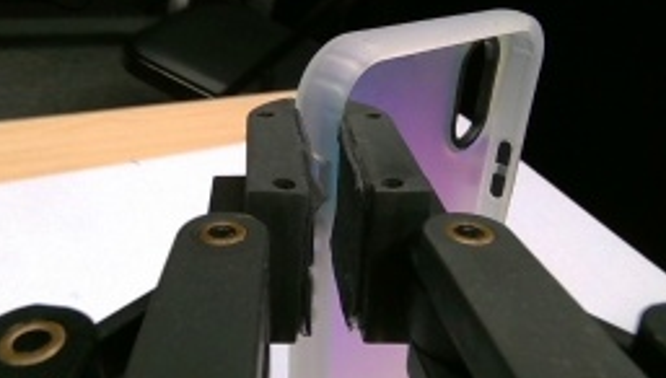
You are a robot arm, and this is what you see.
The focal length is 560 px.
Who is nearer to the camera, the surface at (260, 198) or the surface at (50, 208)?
the surface at (260, 198)
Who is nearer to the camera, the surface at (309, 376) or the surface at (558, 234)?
the surface at (309, 376)
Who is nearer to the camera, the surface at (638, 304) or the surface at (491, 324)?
the surface at (491, 324)
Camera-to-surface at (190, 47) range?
approximately 104.0 cm
